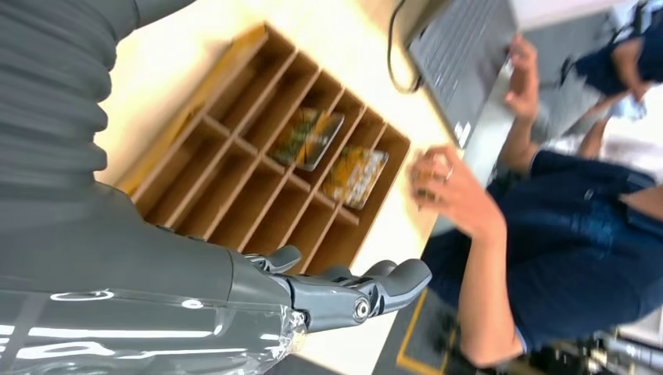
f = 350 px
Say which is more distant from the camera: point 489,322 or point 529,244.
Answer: point 529,244
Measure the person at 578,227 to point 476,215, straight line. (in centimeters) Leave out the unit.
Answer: 23.9
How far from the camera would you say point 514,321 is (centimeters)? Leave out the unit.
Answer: 59.8
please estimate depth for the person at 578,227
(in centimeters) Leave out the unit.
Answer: 61.7
